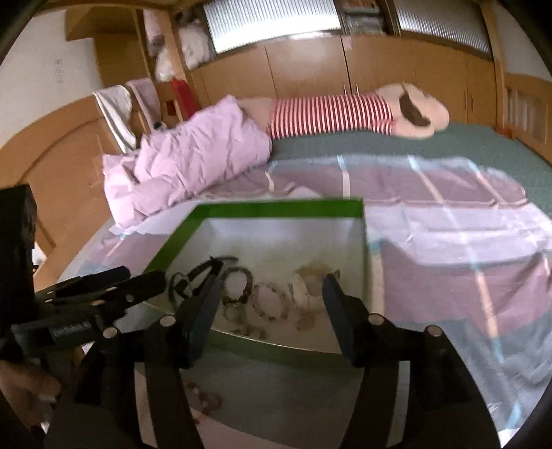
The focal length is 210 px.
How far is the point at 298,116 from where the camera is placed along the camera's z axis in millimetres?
788

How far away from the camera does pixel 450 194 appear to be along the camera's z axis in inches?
12.90

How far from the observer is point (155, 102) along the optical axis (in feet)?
2.315

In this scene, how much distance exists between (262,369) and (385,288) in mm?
173

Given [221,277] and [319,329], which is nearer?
[319,329]

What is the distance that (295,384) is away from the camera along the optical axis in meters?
0.167

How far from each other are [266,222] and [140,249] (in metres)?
0.312

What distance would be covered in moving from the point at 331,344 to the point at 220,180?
19.78 inches

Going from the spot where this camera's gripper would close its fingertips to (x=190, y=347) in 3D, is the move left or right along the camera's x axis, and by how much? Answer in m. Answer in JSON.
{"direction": "left", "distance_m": 0.032}

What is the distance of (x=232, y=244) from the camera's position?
0.363m

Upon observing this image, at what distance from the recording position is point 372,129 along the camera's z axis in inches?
28.22

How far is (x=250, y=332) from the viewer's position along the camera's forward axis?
0.226 metres

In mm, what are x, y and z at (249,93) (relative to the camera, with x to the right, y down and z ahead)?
(-120, -696, 965)

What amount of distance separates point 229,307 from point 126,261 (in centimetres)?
30.6

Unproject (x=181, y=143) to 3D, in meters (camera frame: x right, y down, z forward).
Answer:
(-0.271, -0.243, 0.562)

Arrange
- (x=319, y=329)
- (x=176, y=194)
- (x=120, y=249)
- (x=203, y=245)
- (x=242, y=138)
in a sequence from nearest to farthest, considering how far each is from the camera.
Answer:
(x=319, y=329) < (x=203, y=245) < (x=120, y=249) < (x=176, y=194) < (x=242, y=138)

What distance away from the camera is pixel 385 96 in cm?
67.1

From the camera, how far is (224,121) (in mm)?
598

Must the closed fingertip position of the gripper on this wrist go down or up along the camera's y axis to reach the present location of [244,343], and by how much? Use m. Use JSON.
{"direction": "down", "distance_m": 0.064}

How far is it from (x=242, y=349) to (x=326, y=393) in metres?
0.096

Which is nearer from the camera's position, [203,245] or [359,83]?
[203,245]

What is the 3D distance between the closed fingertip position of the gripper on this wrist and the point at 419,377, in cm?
9.8

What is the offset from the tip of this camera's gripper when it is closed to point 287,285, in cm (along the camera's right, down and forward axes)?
(1.9, 4.2, 14.1)

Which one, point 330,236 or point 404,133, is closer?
point 330,236

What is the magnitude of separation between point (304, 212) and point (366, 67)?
3.194 feet

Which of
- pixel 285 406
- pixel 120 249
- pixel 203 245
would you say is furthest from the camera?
pixel 120 249

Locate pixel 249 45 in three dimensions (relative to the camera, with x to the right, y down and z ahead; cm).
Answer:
(-12.3, -97.2, 84.0)
